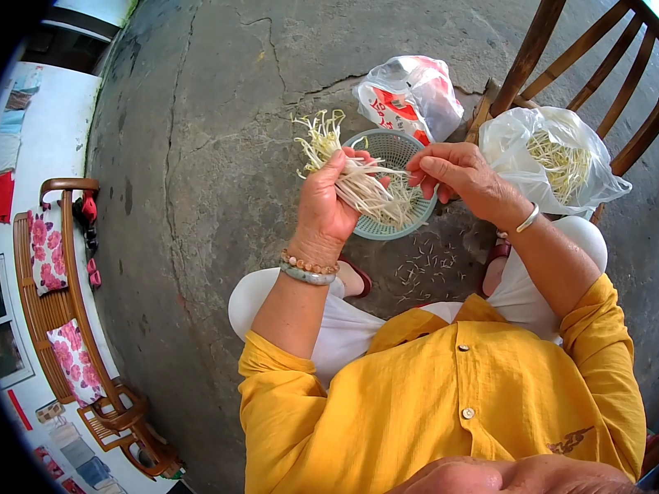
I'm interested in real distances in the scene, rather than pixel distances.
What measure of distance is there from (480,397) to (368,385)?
0.399 feet

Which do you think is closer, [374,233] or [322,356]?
[322,356]

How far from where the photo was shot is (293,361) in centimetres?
29.6

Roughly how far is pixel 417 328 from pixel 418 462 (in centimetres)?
22.6

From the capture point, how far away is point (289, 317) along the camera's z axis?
29.0 centimetres

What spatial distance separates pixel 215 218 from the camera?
871 mm

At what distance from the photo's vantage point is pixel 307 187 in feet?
0.873

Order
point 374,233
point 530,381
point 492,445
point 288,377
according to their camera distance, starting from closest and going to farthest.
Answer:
1. point 492,445
2. point 530,381
3. point 288,377
4. point 374,233

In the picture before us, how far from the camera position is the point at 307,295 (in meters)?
0.291

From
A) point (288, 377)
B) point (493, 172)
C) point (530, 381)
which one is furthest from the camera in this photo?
point (288, 377)

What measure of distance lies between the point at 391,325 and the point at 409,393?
0.587 feet

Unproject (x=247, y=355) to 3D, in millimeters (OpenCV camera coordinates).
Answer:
(-108, 138, 293)

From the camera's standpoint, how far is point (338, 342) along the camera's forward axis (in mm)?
385

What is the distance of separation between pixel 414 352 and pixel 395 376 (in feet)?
0.128

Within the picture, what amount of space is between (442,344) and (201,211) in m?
0.921

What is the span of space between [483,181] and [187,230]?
102.0 cm

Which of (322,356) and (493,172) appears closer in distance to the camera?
(493,172)

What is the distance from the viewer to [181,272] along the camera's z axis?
3.130ft

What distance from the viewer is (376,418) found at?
0.672 ft

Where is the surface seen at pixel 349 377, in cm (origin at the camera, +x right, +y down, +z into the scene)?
(1.9, 14.9, 26.1)

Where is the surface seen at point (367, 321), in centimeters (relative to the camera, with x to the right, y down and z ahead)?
(6.4, 13.2, 43.0)

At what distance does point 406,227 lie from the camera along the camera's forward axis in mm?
609

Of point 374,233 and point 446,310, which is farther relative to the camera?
point 374,233
